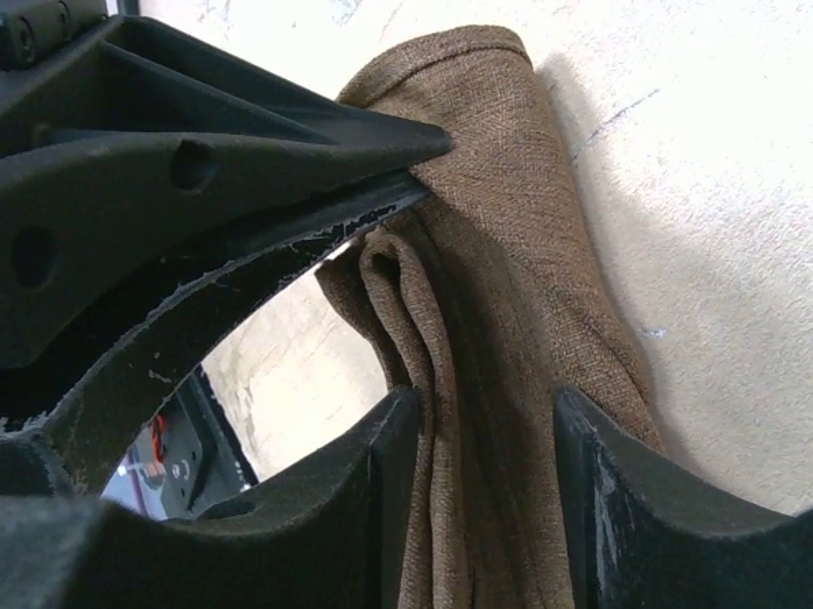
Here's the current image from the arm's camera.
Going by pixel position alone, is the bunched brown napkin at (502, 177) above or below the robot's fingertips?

above

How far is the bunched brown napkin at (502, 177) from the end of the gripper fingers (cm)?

approx. 5.7 centimetres

